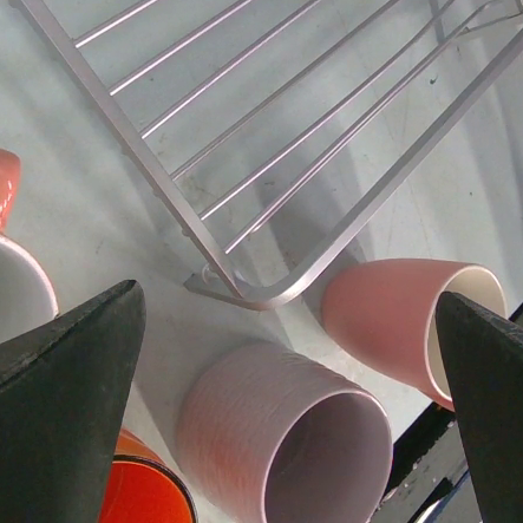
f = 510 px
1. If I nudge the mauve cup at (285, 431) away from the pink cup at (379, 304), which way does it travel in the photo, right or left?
Left
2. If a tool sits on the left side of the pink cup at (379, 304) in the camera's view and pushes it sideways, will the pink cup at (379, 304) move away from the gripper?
Yes
